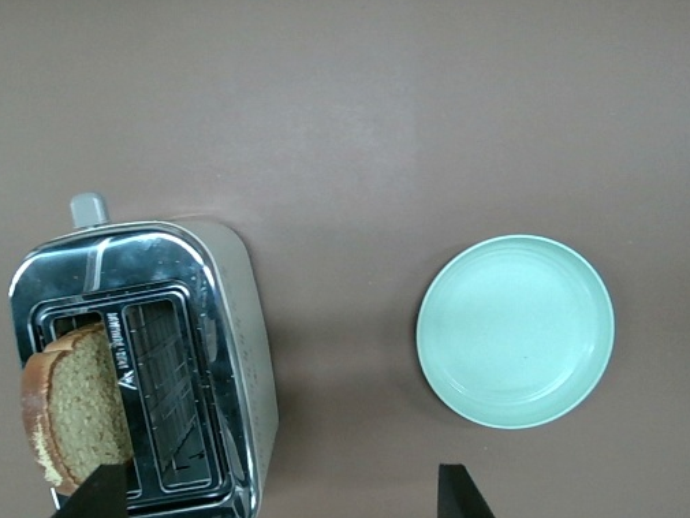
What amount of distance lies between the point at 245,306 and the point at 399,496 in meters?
0.290

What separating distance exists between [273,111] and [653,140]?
38.2 centimetres

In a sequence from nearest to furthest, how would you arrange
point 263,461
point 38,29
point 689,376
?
point 263,461 → point 38,29 → point 689,376

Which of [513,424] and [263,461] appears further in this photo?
[513,424]

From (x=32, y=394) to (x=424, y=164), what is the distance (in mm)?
397

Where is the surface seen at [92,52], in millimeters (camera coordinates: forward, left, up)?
(518, 252, 206)

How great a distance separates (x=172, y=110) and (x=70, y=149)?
0.370ft

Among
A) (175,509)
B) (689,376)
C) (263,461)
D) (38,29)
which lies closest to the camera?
(175,509)

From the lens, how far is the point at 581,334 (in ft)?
1.816

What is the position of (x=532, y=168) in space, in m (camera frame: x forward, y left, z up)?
(0.546, -0.188, 0.091)

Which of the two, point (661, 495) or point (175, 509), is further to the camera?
point (661, 495)

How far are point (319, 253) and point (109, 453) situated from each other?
0.269 meters

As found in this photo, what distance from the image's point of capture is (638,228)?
55.6cm

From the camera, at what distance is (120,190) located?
1.737ft

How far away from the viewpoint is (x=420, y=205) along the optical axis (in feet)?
1.785

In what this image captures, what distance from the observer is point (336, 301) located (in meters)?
0.549

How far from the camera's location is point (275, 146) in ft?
1.749

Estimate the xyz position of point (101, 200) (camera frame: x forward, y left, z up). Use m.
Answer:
(0.407, 0.192, 0.046)

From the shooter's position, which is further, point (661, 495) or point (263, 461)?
point (661, 495)

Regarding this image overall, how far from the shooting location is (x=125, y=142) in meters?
0.526

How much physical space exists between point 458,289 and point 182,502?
32.4cm

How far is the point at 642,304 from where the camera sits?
56.3 cm

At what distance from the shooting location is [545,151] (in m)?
0.545
